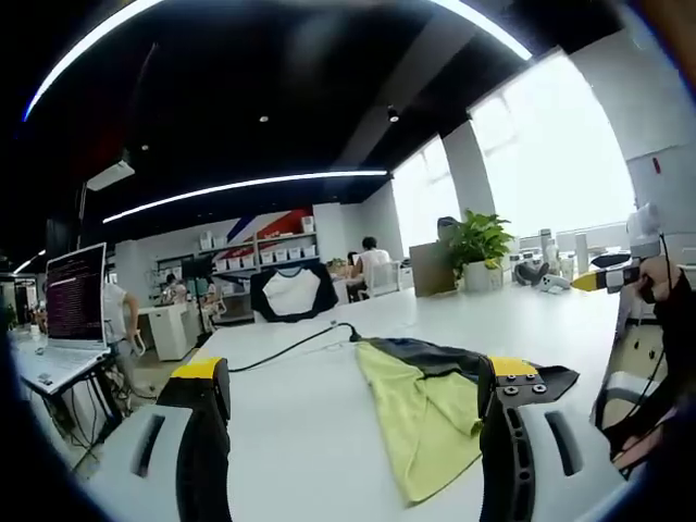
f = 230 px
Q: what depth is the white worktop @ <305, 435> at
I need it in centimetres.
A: 24.0cm
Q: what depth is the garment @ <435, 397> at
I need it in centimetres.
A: 28.1cm
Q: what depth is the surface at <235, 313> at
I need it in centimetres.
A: 454.2cm
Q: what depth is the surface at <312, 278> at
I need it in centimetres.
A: 128.9cm
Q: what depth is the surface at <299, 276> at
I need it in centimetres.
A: 128.1cm
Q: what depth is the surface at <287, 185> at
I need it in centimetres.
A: 448.2cm
